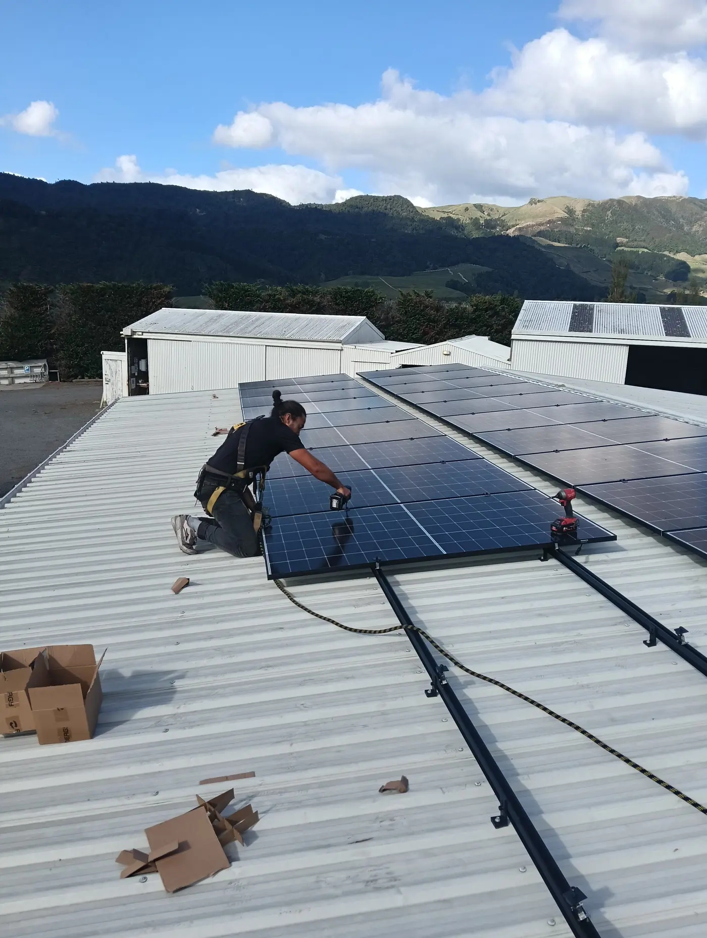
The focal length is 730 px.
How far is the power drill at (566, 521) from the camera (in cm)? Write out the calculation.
Edges: (568, 488), (572, 538)
Actual size ≈ 28.4 cm
Apparent size = √((572 - 568)² + (538 - 488)²) = 50 px
Depth = focal length × actual size / apparent size = 730 × 28.4 / 50 = 414.6 cm
